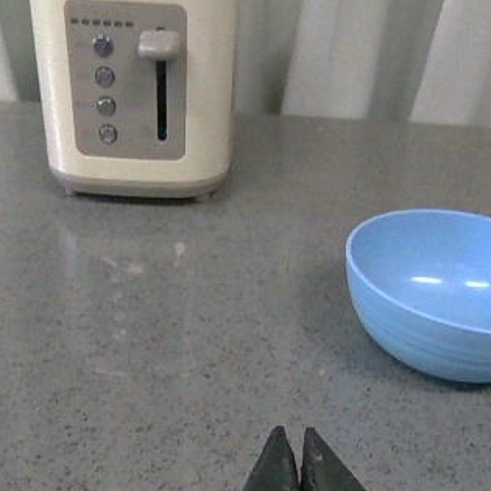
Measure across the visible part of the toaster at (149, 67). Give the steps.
True size ≈ 14.5 cm
Endpoints: (38, 67), (233, 67)
Size in pixels = 233 − 38 = 195 px
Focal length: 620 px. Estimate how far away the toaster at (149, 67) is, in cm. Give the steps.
Depth = focal length × true size ÷ size in pixels = 620 × 14.5 ÷ 195 = 46.1 cm
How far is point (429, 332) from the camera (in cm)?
30.2
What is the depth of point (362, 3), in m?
0.68
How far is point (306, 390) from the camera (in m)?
0.33
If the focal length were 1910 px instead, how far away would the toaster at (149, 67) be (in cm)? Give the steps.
Depth = focal length × true size ÷ size in pixels = 1910 × 14.5 ÷ 195 = 142.0 cm
